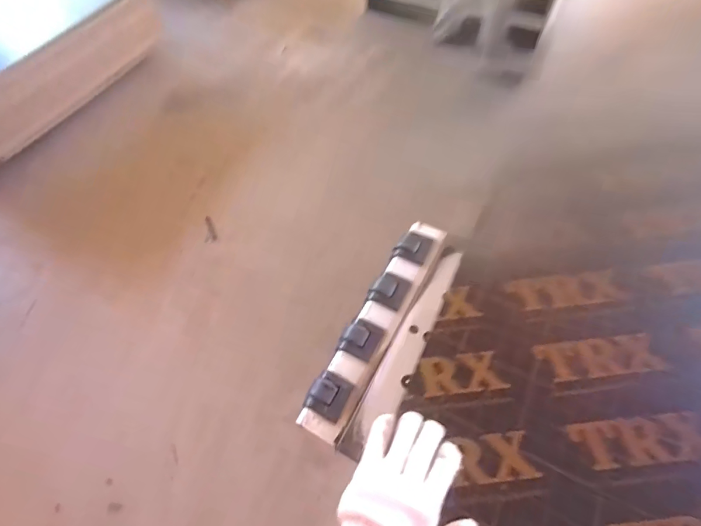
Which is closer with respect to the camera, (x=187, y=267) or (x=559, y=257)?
(x=559, y=257)

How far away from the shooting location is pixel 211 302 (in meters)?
1.684

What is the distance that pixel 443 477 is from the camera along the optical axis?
0.478 meters

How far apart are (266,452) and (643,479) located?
1121 millimetres

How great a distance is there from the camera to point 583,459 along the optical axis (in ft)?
1.688

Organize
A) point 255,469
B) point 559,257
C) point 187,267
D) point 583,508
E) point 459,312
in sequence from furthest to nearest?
point 187,267 → point 255,469 → point 559,257 → point 459,312 → point 583,508

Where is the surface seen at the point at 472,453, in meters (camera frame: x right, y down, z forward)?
(0.145, 0.233, 0.511)

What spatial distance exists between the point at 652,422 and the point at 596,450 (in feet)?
0.279

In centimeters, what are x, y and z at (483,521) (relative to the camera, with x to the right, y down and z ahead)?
(14.6, 29.0, 47.2)

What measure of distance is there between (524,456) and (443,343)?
0.160 metres

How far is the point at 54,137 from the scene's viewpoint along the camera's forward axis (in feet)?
7.131

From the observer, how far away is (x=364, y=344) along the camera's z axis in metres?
0.605

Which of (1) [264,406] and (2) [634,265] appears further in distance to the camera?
(1) [264,406]

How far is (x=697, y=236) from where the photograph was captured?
0.739m

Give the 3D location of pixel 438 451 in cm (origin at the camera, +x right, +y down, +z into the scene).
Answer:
(10.2, 22.6, 49.7)

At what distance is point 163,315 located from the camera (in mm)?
1664

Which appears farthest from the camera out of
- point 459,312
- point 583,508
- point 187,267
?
point 187,267

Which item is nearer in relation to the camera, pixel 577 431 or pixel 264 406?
pixel 577 431

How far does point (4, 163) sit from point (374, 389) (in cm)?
248.2

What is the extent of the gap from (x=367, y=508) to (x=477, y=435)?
17.1cm

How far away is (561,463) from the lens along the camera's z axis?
1.650ft

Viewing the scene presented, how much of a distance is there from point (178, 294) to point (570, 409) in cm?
155.3

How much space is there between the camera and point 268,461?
1.333 meters
